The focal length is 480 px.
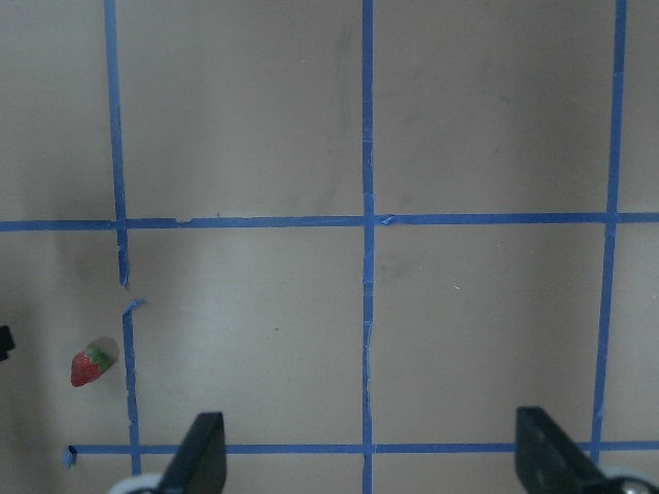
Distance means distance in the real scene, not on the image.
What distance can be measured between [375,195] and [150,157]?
221 millimetres

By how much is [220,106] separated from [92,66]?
0.13 metres

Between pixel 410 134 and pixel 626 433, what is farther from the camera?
pixel 626 433

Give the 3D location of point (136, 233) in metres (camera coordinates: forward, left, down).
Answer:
(0.472, 0.192, -0.016)

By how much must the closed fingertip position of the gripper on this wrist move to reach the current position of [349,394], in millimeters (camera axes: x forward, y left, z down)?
(328, -7, 92)

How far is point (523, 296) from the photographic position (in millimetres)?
475

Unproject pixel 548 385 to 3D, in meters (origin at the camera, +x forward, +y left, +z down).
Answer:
(0.485, -0.221, 0.139)

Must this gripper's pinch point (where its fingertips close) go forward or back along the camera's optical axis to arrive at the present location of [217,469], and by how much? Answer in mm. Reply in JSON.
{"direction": "back", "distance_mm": 23}

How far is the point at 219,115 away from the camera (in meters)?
0.46

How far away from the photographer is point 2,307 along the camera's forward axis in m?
0.48

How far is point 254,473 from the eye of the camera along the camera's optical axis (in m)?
0.50

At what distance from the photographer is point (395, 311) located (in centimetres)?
47.8

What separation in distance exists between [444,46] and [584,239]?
0.23 m

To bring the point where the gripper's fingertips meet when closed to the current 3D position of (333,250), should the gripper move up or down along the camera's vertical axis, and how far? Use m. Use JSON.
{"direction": "up", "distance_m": 0.056}

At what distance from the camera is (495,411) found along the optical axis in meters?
0.49

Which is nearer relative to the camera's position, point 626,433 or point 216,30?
point 216,30

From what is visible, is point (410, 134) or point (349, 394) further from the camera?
point (349, 394)

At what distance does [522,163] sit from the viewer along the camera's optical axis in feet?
1.51

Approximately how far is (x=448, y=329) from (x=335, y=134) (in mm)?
224

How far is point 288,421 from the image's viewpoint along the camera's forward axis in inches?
19.41

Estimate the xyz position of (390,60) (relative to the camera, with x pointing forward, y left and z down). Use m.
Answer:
(0.449, -0.056, -0.178)

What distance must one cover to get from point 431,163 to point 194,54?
0.25 metres

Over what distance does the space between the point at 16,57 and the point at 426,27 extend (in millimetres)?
390

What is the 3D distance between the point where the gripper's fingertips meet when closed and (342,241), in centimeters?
31.7

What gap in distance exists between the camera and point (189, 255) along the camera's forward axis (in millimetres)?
474
